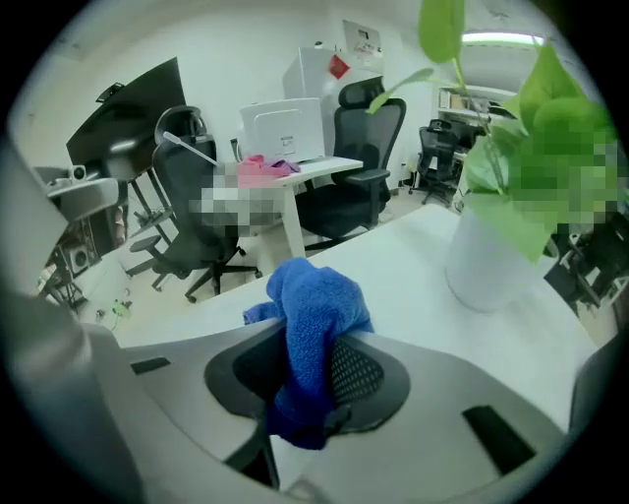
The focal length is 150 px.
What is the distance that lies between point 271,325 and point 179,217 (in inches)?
30.42

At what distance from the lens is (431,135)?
1.308 meters

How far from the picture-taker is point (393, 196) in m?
2.074

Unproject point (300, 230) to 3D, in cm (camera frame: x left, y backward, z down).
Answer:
(6.4, -71.1, -7.9)

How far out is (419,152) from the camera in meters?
1.956

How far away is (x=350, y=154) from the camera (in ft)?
2.854

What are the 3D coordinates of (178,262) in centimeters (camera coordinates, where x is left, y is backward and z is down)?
(76.3, -66.3, 8.7)

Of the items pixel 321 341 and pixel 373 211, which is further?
pixel 373 211

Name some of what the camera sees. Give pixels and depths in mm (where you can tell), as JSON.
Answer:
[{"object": "white table", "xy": [398, 264], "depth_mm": 153}, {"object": "plant pot", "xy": [487, 266]}, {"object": "blue cloth", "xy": [310, 336], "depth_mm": 80}]

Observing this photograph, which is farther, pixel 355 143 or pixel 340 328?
pixel 355 143

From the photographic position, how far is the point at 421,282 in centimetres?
13.1

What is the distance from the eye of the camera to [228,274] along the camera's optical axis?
1.191 m

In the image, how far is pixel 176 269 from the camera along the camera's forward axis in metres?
0.664

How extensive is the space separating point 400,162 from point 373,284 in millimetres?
2640

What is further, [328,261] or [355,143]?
[355,143]

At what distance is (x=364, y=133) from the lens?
29.20 inches

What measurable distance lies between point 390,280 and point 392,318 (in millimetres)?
42

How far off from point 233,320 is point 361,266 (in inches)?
5.68
